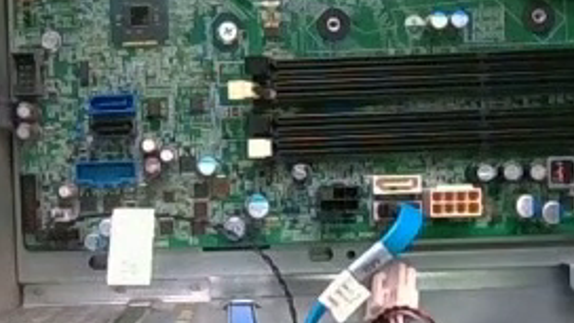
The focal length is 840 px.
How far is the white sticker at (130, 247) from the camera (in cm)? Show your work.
Actual span: about 2.5 cm
Endpoints: (130, 207), (130, 286)
Apparent span = 286 - 207 = 79 px
Depth = focal length * actual span / apparent span = 840 * 2.5 / 79 = 26.6 cm
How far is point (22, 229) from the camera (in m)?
0.31
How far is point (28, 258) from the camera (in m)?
0.32
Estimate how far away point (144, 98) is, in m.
0.31
